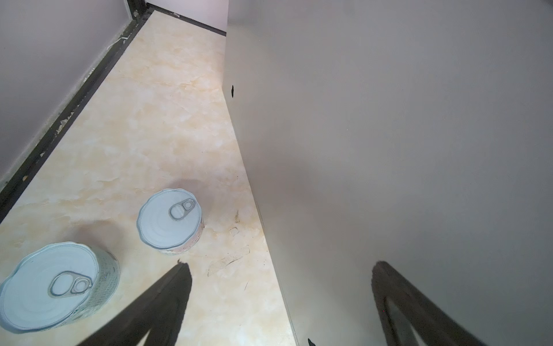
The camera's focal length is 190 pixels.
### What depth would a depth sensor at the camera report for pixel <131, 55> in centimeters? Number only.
40.8

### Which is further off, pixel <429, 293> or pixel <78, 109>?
pixel <78, 109>

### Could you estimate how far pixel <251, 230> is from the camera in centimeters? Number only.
33.0

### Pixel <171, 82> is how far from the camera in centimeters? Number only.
40.9

